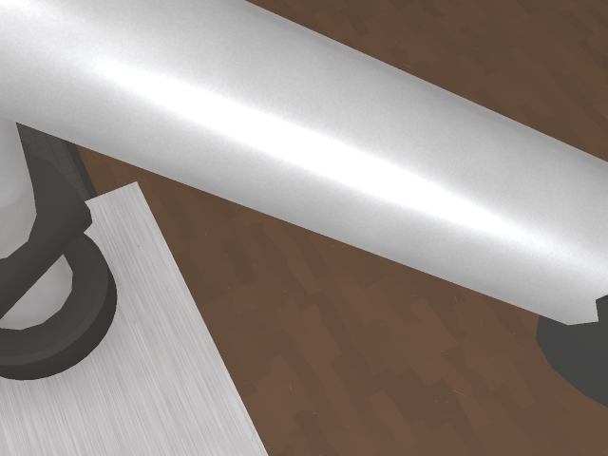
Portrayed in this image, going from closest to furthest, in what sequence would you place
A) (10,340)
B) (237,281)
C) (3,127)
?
(3,127), (10,340), (237,281)

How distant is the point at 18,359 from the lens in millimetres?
420

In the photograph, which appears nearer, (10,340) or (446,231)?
(446,231)

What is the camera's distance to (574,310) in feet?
0.784

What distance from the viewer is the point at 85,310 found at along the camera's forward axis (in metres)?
0.436

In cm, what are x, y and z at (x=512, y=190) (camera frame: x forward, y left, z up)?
(21.6, -6.6, 1.2)

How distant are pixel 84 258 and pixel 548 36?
156.1 cm

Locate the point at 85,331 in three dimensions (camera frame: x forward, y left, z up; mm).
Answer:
(433, 138, -65)

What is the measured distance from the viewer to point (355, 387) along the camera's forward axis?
123.4 centimetres

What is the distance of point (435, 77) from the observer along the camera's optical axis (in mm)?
1643

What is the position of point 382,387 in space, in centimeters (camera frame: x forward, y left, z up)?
(123.4, -14.2, -28.8)

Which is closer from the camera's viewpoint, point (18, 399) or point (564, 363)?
point (564, 363)

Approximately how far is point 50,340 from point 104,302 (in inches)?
1.61

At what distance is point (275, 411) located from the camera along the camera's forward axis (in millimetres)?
1209

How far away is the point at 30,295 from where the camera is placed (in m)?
0.405

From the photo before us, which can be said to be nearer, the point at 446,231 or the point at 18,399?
the point at 446,231

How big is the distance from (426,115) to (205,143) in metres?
0.069

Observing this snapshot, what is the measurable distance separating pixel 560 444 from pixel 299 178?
1.144m

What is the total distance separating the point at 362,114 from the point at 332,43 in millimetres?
29

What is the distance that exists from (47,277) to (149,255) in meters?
0.098

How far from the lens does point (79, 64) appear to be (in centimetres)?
18.5

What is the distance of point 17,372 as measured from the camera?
1.417ft

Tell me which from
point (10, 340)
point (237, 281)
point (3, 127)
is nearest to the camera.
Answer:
point (3, 127)
